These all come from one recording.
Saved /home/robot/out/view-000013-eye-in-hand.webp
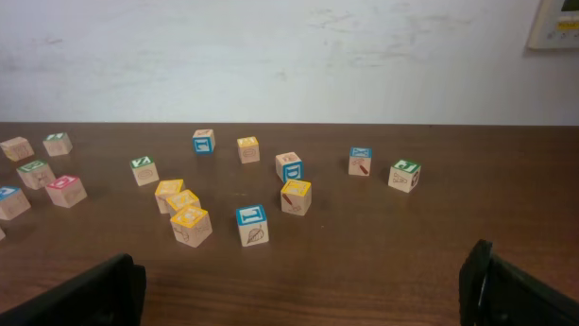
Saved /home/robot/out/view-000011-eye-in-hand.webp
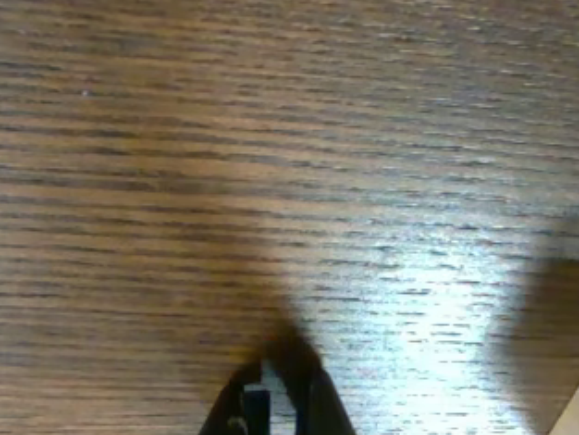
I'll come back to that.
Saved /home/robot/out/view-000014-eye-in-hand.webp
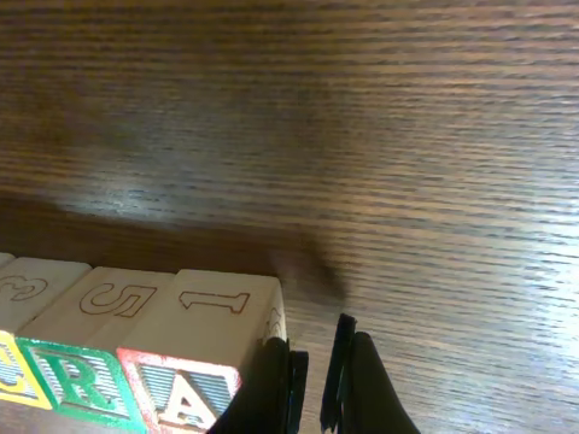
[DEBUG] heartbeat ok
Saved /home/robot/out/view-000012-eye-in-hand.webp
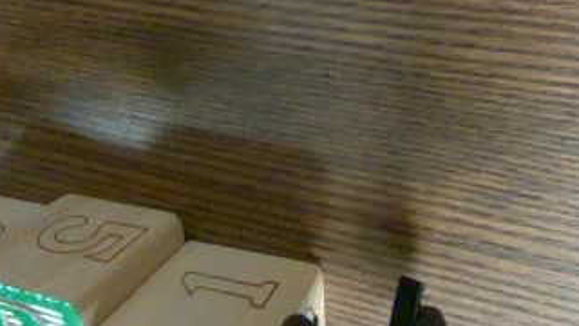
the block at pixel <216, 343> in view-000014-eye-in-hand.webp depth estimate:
85 millimeters.
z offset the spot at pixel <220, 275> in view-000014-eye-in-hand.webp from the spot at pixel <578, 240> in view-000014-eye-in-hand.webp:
26 millimeters.
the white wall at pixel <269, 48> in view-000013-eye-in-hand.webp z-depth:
568 millimeters.
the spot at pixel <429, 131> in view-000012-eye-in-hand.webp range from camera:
94 millimeters.
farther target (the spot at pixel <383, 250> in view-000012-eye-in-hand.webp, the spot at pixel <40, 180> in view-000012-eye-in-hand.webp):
The spot at pixel <40, 180> in view-000012-eye-in-hand.webp.
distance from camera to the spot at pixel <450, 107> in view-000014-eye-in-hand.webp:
74 millimeters.
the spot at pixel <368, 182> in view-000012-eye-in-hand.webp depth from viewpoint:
102 millimeters.
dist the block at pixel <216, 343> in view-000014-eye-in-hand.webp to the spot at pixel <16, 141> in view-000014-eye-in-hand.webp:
78 millimeters.
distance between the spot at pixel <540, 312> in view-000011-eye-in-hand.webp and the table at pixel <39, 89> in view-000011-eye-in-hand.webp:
80 millimeters.
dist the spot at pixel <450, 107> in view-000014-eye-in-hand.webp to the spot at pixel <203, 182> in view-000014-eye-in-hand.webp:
58 millimeters.
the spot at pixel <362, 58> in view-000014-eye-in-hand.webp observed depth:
74 millimeters.
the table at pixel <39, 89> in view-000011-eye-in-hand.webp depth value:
68 millimeters.
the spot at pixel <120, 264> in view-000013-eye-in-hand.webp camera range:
81 millimeters.
